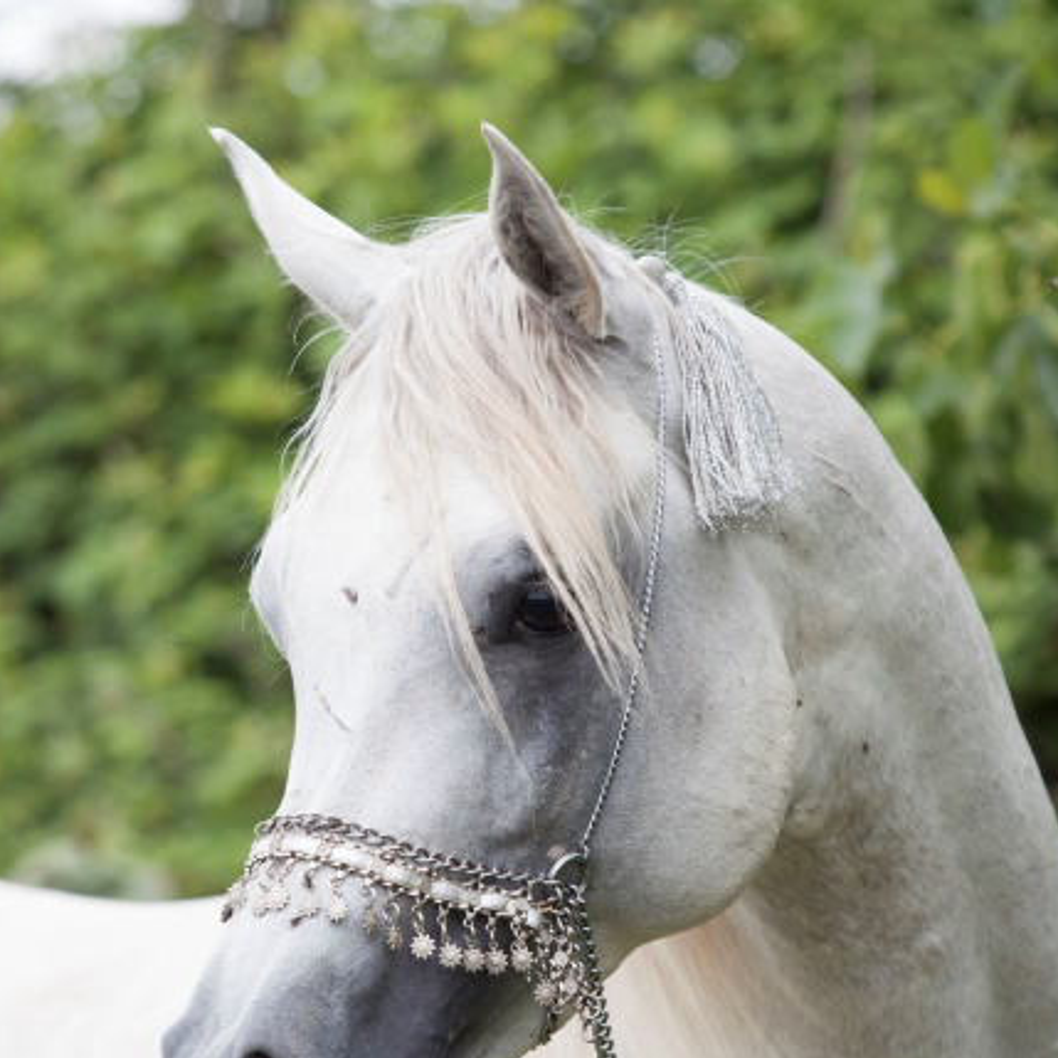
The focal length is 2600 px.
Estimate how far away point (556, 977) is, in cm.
136.0
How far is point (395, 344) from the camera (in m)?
1.407
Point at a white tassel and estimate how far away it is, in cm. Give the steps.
Location: (723, 418)
Opposite edges: (676, 272), (750, 521)
Span in the image = √((750 − 676)² + (521 − 272)²) = 260 px
True span ≈ 14.1 cm
Depth = focal length × true span / span in the image = 2600 × 14.1 / 260 = 141.0 cm
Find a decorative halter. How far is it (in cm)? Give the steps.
Location: (504, 896)
Opposite edges: (452, 963), (733, 334)
Span in the image = √((733 − 452)² + (963 − 334)²) = 689 px
True span ≈ 35.5 cm
Depth = focal length × true span / span in the image = 2600 × 35.5 / 689 = 134.0 cm
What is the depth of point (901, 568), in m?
1.488
